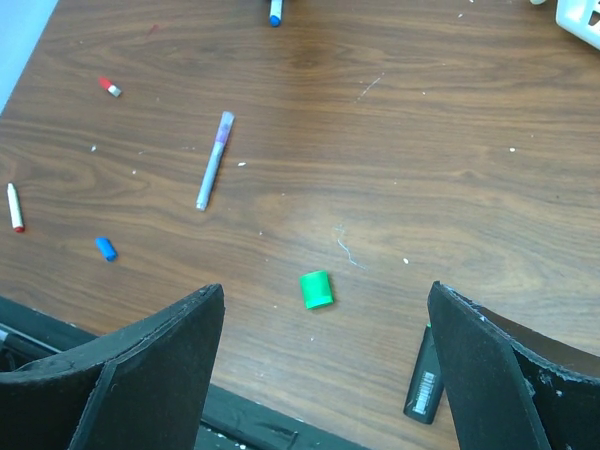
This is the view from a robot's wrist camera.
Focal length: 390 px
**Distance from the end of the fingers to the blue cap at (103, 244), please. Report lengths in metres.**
0.404 metres

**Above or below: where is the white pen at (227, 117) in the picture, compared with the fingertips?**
above

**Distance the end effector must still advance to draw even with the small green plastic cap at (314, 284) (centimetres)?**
12.1 centimetres

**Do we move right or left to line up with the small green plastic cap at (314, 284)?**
left

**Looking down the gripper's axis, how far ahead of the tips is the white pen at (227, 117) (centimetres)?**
32.1 centimetres

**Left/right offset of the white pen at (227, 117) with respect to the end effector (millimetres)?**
left: 115 millimetres

